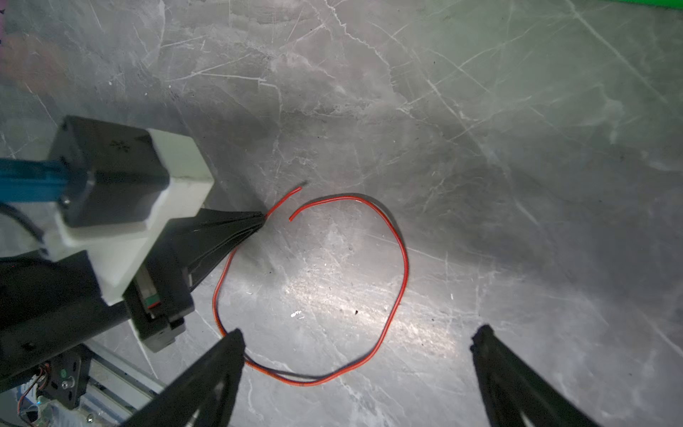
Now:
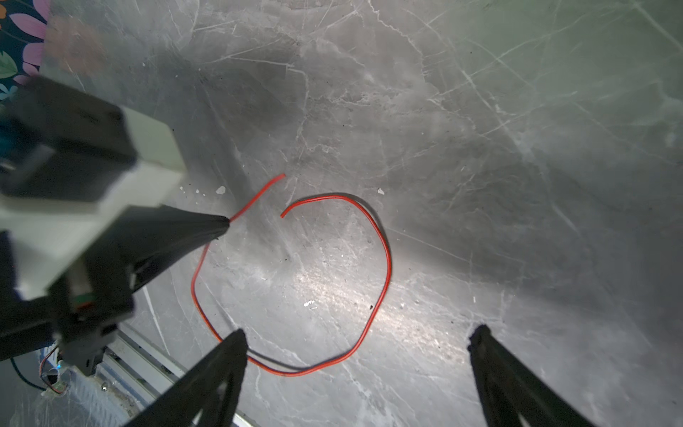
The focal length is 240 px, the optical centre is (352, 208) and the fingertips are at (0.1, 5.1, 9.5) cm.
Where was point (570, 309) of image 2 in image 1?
[538, 297]
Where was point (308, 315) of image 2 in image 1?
[295, 325]
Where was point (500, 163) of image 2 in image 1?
[467, 166]
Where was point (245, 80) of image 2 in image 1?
[217, 96]
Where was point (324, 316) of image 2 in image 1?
[311, 325]
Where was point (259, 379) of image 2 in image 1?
[251, 393]
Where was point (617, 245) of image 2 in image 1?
[574, 236]
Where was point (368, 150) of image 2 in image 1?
[344, 160]
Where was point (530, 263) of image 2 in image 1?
[500, 258]
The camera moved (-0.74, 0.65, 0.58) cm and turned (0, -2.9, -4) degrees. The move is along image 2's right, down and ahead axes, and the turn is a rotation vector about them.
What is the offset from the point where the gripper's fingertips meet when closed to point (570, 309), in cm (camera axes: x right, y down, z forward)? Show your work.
Same point in image 1: (538, 297)
Lens distortion: small
Corrected for the turn = (538, 297) rotated by (0, 2.9, 4) degrees = (551, 314)
Disparity in x = 551 - 570 = -19 px
Pixels from centre = 551 - 352 = 199 px
Depth = (focal length * move right - pixels from centre * move ahead) / disparity = (240 * (-0.74) - 199 * 0.58) / (-19) = (-177.6 - 115.42) / (-19) = -293.02 / (-19) = 15.4 cm
Right of the camera ~ 14.1 cm
Down from the camera ~ 6.1 cm
Offset = (right, down, depth) - fingertips = (14.1, 6.1, 15.4) - (0.1, 5.1, 9.5) = (14.0, 1.0, 5.9) cm
Between the fingers? no
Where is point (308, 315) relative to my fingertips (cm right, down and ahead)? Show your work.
Same point in image 1: (295, 325)
Lens distortion: small
Corrected for the turn = (295, 325) rotated by (0, 2.9, 4) degrees = (300, 320)
Disparity in x = 300 - 308 = -8 px, too small to triangulate
Depth ~ 21.4 cm
Right of the camera ~ -3.9 cm
Down from the camera ~ 9.0 cm
Offset = (right, down, depth) - fingertips = (-3.9, 9.0, 21.4) - (0.1, 5.1, 9.5) = (-4.0, 3.9, 11.9) cm
Between the fingers? no
